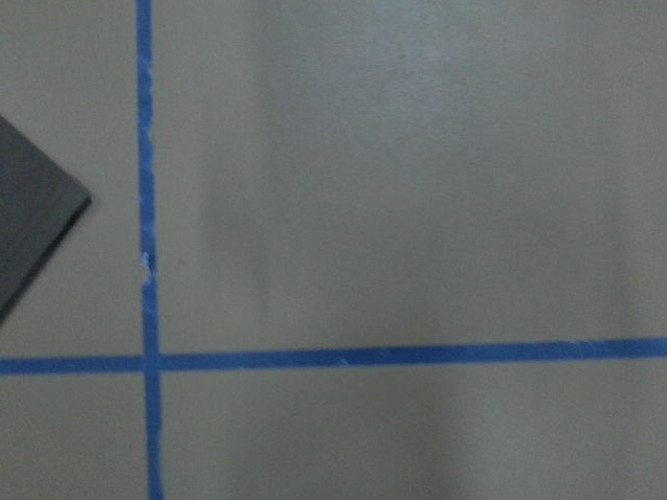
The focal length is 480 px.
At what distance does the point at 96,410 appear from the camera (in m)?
0.287

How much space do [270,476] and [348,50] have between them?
9.73 inches

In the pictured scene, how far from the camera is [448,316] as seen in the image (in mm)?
264

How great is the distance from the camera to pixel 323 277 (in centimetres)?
27.5

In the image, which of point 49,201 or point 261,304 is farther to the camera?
point 49,201

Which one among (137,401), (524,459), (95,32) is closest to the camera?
(524,459)

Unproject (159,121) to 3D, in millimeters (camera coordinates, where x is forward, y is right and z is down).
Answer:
(294, -106, -78)

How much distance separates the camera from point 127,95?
29.9cm

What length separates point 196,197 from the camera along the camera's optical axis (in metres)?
0.288

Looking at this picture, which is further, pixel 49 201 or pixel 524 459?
pixel 49 201

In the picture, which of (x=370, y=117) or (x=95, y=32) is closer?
(x=370, y=117)

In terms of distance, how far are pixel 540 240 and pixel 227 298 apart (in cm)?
17.7

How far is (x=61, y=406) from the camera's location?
0.291m

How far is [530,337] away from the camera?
0.258m

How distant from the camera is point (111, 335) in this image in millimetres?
289

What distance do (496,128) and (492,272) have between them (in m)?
0.080

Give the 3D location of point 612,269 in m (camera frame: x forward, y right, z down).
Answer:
(0.254, 0.147, 0.010)

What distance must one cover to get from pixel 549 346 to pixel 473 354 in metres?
0.039

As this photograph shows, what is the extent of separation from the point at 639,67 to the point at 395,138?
5.33 inches

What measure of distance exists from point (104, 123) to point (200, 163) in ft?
0.226

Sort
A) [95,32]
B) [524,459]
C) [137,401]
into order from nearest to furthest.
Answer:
1. [524,459]
2. [137,401]
3. [95,32]

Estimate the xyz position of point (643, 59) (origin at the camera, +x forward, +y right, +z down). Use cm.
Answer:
(25.9, 16.7, -10.3)

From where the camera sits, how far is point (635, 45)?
260mm
